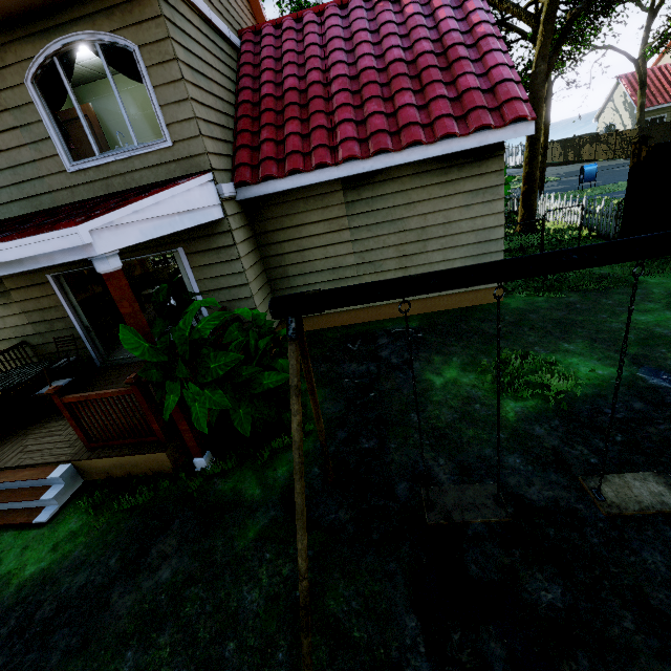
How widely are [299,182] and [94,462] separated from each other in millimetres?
5440

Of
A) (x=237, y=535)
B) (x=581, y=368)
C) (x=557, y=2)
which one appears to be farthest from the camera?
(x=557, y=2)

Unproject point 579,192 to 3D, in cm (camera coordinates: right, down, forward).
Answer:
(1301, -764, 1791)

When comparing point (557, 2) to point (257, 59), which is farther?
point (557, 2)

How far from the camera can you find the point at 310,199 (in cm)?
669

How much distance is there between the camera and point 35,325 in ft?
23.7

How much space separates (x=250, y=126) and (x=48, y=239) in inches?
190

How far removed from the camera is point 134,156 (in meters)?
5.60

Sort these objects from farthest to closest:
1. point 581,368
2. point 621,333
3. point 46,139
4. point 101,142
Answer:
point 101,142 → point 46,139 → point 621,333 → point 581,368

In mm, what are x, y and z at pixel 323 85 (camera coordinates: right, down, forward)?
(-241, -5005, 6715)

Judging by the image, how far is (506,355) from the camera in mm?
5316

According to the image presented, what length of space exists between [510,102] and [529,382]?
4.56 metres

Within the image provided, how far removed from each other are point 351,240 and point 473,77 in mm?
3474

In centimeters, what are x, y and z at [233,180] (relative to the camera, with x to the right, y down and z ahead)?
(-191, -289, 628)

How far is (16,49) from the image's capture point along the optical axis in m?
5.08

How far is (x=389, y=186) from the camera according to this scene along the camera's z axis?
6.46m

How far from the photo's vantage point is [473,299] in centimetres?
732

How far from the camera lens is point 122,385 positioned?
21.0 ft

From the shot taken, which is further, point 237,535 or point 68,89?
point 68,89

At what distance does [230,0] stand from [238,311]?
26.9 ft

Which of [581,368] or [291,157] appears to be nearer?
[581,368]

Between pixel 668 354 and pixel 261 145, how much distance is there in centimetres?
731

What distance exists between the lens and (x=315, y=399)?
2580 millimetres
